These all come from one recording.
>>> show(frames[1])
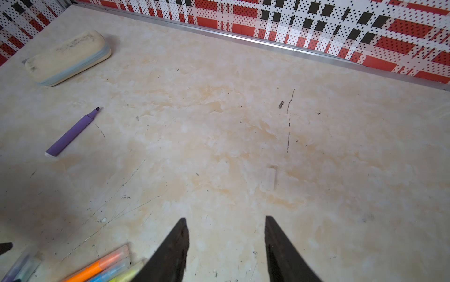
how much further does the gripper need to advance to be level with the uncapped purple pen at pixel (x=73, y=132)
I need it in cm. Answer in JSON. {"answer_cm": 22.8}
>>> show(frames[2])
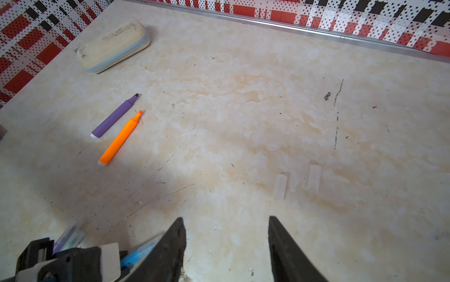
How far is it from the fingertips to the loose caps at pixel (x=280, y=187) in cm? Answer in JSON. {"answer_cm": 18.2}
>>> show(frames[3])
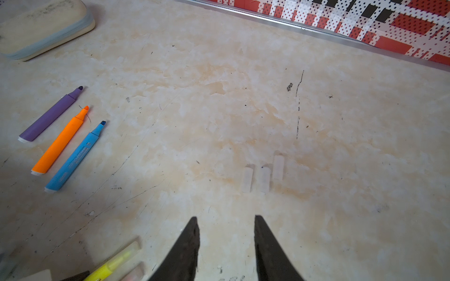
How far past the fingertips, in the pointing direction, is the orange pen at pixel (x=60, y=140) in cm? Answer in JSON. {"answer_cm": 16.5}
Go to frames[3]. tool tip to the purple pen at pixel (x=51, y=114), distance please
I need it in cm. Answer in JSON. {"answer_cm": 37.0}
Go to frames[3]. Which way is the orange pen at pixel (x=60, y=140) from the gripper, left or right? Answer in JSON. {"answer": "left"}
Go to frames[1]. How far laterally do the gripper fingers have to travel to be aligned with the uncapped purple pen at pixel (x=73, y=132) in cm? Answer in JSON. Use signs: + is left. {"left_cm": 31.6}
